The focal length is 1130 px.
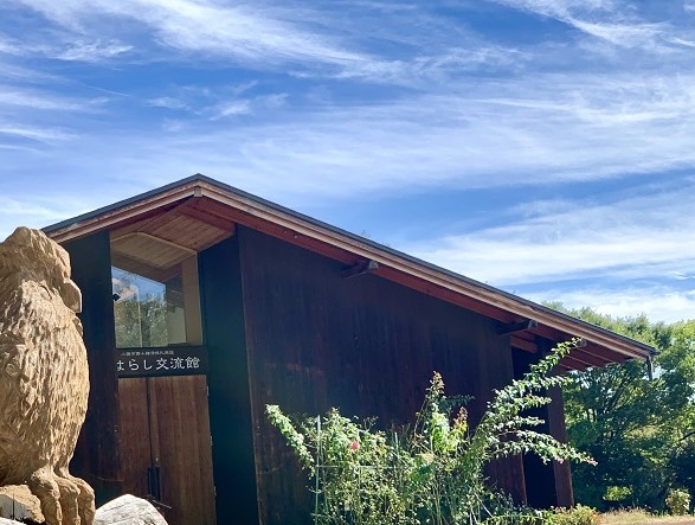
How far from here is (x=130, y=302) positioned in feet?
48.2

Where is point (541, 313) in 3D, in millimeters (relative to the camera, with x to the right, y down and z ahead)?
(2738, 719, 15977)

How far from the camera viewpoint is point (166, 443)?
47.7ft

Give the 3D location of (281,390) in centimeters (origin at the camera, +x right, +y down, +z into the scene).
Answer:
(-87, 168, 1481)

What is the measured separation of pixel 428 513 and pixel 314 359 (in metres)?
2.57

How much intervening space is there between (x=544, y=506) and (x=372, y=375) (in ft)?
13.2

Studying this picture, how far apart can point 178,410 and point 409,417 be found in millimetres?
3207

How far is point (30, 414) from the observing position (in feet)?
14.0

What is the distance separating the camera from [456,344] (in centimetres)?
1619

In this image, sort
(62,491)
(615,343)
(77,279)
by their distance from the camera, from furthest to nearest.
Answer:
(615,343) > (77,279) > (62,491)

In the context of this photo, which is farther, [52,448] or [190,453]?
[190,453]

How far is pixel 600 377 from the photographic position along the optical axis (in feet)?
122

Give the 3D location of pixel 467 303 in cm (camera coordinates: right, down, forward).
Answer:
(171, 59, 1616)

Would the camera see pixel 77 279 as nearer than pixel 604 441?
Yes

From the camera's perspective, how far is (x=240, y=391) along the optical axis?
1461 cm

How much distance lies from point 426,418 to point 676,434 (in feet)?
75.8

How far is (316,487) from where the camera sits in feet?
45.0

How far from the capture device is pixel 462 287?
1535 cm

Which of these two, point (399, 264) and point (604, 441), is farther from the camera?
point (604, 441)

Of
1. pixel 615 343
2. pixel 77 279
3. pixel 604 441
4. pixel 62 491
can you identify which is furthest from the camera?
pixel 604 441

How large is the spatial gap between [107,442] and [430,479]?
3.92 meters

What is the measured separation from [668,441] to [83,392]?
32821mm

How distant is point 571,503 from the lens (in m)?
17.2
